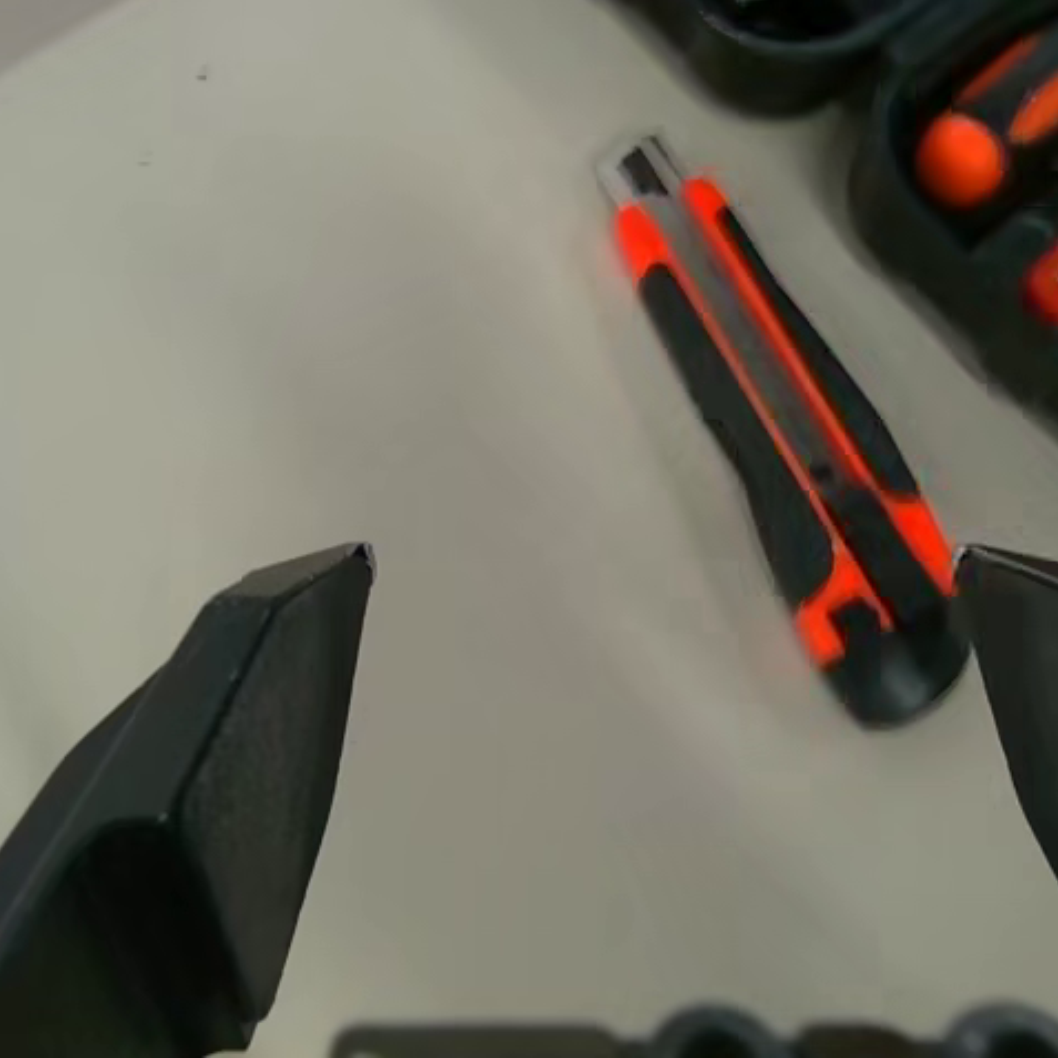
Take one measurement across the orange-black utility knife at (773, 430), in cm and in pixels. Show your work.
Actual size: about 3.4 cm
Opposite edges: (726, 453), (858, 391)
Size in the image = sqrt((858 - 726)^2 + (453 - 391)^2) = 146 px
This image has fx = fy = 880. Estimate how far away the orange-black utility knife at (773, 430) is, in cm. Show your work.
Distance = focal length * actual size / size in the image = 880 * 3.4 / 146 = 20.5 cm
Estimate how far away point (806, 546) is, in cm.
19.4
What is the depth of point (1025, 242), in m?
0.21
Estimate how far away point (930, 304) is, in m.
0.22
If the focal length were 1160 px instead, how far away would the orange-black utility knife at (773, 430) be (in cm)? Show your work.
Distance = focal length * actual size / size in the image = 1160 * 3.4 / 146 = 27.0 cm
